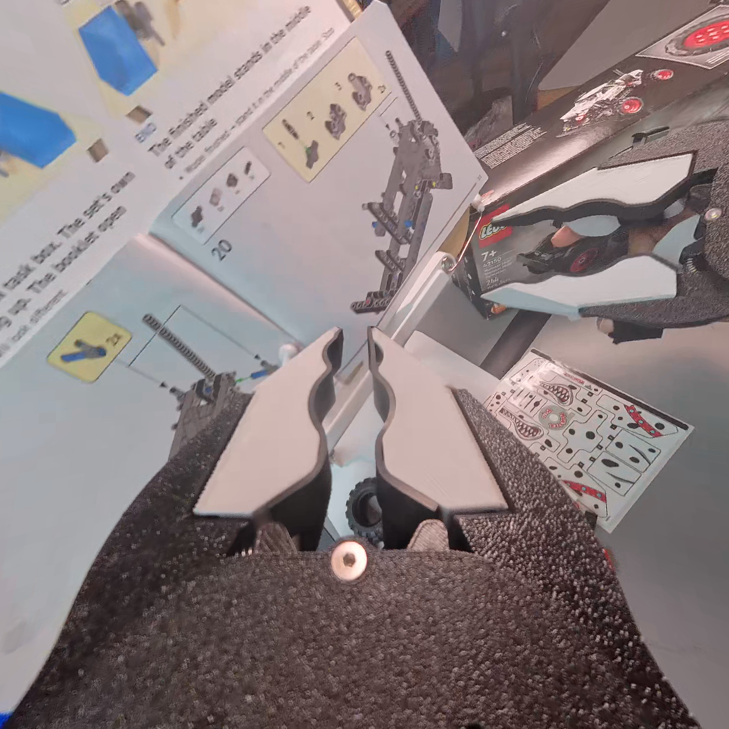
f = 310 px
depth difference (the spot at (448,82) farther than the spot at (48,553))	204 centimetres
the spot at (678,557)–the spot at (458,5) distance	342 centimetres
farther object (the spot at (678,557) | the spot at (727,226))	the spot at (678,557)
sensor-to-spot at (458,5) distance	221 centimetres
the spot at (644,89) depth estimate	24 centimetres
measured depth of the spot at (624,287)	17 centimetres
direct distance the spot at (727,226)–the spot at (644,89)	18 centimetres
